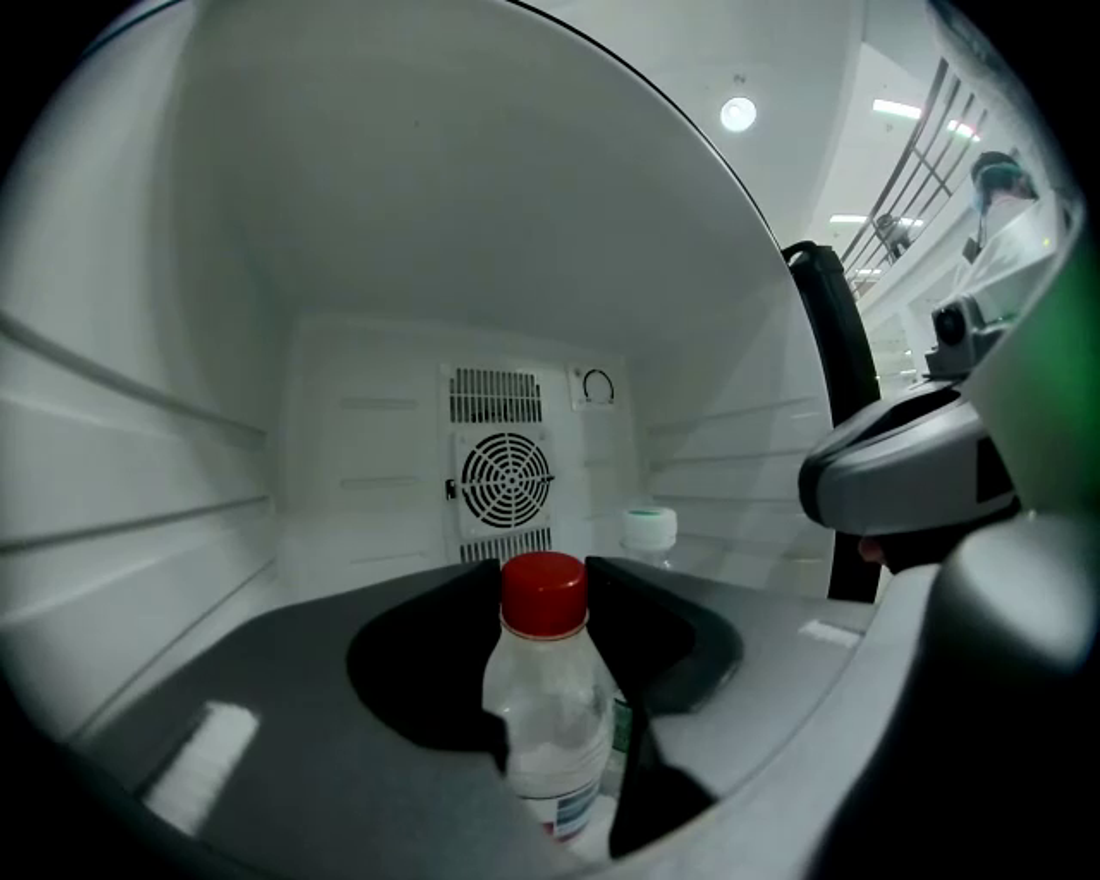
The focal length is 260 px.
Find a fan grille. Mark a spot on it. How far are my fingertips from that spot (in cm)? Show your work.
Where the fingertips would meet: pixel (559, 551), depth ≈ 11.0 cm
Fan grille: pixel (506, 471), depth ≈ 21.5 cm
Ahead = object depth - fingertip depth = 21.5 - 11.0 = 10.5 cm
Right of the fingertips ≈ -3.8 cm
Down from the fingertips ≈ -2.0 cm
Total distance = sqrt(ahead^2 + right^2 + down^2) = sqrt(10.5^2 + (-3.8)^2 + (-2.0)^2) = 11.3 cm
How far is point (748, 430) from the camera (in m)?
0.200
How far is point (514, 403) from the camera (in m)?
0.237
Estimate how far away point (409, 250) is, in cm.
12.3
